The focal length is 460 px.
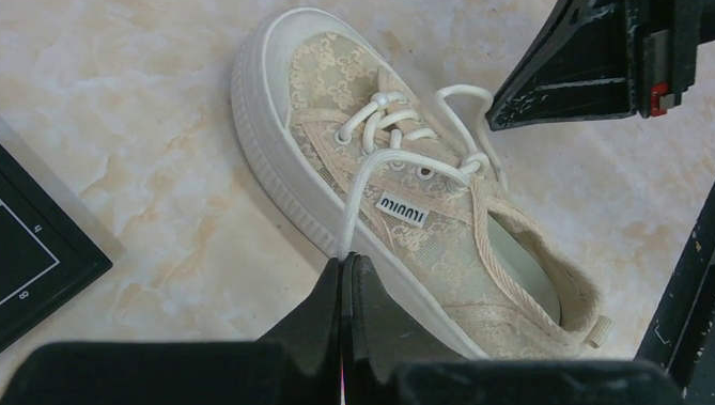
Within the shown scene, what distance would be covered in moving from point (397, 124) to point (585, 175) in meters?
0.20

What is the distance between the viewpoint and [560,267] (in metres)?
0.22

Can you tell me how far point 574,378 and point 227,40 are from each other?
30.3 centimetres

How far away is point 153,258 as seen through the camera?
231mm

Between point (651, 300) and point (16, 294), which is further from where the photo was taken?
point (651, 300)

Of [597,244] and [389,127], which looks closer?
[389,127]

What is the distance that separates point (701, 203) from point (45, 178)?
0.49m

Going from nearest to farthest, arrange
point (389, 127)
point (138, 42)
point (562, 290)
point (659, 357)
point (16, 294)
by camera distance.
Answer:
point (16, 294), point (562, 290), point (389, 127), point (138, 42), point (659, 357)

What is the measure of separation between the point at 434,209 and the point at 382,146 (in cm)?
4.4

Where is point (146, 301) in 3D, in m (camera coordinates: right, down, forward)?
(-0.103, 0.049, 0.223)

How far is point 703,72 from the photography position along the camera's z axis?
1.580 feet

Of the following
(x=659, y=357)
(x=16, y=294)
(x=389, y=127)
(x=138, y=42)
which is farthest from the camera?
(x=659, y=357)

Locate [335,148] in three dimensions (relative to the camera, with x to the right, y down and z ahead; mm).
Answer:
(-11, -28, 234)

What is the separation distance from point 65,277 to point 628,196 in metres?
0.39

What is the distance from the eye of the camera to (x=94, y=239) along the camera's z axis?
0.23 m

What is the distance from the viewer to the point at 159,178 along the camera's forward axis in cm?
24.7

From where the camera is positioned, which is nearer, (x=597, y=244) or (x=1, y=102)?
(x=1, y=102)

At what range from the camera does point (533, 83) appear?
27.2 cm

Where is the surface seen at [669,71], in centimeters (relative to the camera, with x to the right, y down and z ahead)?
(15.8, -6.6, 23.4)

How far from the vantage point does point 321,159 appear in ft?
0.76

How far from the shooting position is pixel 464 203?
21.5 cm

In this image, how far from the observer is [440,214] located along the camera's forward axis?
21.7cm

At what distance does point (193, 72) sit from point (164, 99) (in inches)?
1.06
